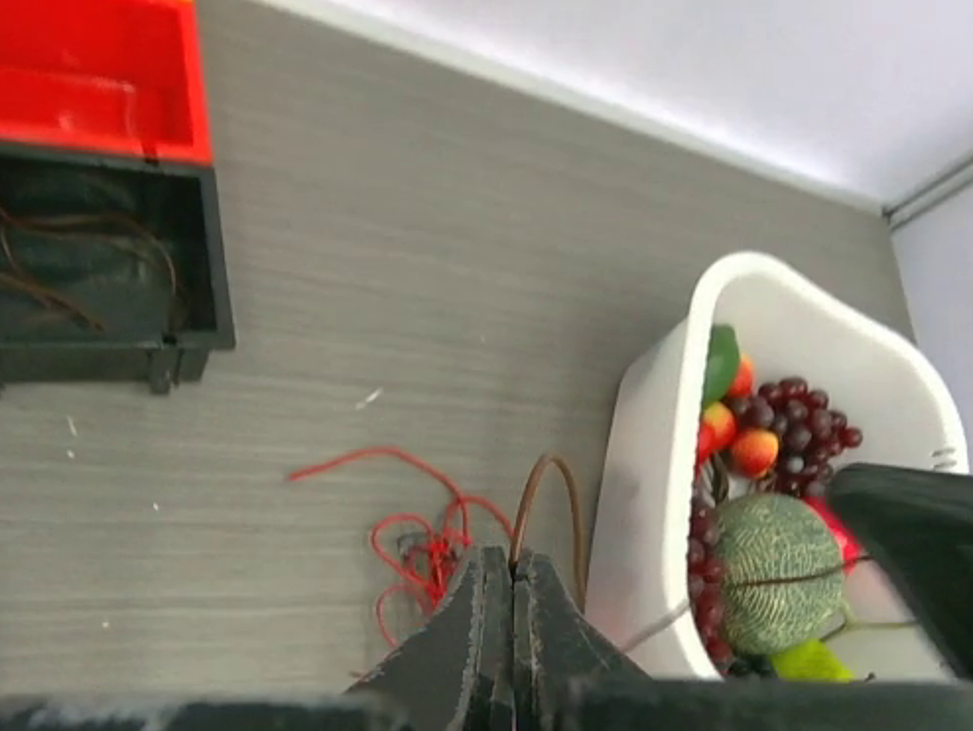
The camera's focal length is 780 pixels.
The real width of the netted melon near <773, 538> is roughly 0.081 meters.
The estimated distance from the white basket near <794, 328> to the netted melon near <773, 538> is 0.191 meters.
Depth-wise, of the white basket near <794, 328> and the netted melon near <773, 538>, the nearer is the netted melon.
